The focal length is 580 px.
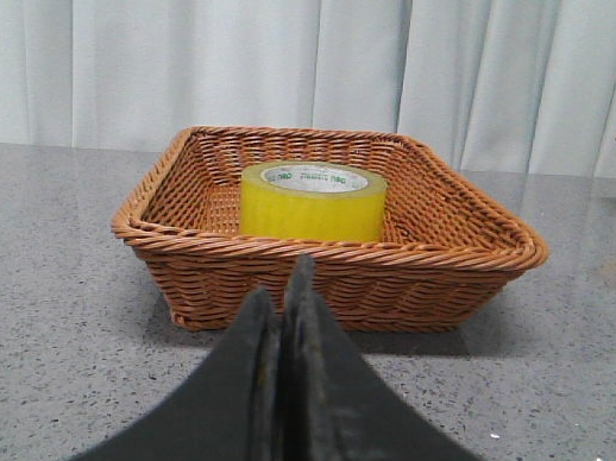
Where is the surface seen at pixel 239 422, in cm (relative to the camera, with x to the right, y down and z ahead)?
(-0.8, 2.3, 7.1)

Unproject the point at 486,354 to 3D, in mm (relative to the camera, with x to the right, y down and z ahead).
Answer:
(102, 71, 343)

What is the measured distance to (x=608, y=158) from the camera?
823 mm

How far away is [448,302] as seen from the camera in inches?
13.16

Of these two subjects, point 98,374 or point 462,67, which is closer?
point 98,374

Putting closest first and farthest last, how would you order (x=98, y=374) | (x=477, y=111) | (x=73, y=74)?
1. (x=98, y=374)
2. (x=73, y=74)
3. (x=477, y=111)

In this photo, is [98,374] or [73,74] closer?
[98,374]

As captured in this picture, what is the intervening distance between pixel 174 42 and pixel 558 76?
19.87 inches

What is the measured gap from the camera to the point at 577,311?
406mm

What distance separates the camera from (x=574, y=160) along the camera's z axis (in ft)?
2.689

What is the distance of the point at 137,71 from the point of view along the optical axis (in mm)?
738

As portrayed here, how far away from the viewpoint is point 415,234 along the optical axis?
0.475 m

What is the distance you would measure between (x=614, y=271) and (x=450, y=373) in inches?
9.43

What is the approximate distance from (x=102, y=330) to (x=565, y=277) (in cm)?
34.3

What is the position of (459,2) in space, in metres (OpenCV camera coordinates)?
(0.190, -0.286, 0.729)

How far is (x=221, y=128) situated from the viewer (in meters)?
0.602

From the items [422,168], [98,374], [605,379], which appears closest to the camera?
[98,374]

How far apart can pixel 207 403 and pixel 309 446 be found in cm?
1.4

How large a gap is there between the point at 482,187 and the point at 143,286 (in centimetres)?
47.3

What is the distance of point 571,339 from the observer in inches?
14.50

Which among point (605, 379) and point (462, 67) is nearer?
point (605, 379)

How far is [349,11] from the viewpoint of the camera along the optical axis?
2.379 ft
